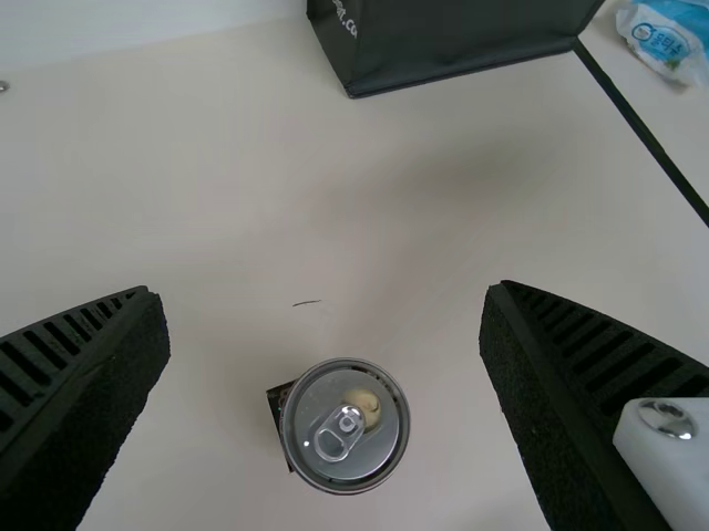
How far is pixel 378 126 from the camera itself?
1.408 feet

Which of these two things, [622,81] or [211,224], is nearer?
[211,224]

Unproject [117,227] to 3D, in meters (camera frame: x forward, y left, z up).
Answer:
(0.361, 0.199, 0.026)

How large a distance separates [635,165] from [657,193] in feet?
0.117

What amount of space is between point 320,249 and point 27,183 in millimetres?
259

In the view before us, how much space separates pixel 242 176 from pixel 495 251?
0.239m

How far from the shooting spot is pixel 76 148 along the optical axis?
38.6 centimetres

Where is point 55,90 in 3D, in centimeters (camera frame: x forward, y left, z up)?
(40.8, 28.5, 16.1)

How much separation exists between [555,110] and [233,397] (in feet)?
1.407

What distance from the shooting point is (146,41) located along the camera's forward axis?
0.437 meters

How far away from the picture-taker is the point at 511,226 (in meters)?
0.400

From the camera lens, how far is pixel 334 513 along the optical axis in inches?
11.66

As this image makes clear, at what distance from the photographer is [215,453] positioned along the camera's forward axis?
30.4cm

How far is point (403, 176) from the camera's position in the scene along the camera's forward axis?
1.343ft

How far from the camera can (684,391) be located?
0.072 m

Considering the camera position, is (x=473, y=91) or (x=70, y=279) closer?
(x=70, y=279)

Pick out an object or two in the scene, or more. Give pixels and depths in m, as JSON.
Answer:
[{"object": "can", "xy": [329, 387], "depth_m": 0.187}]
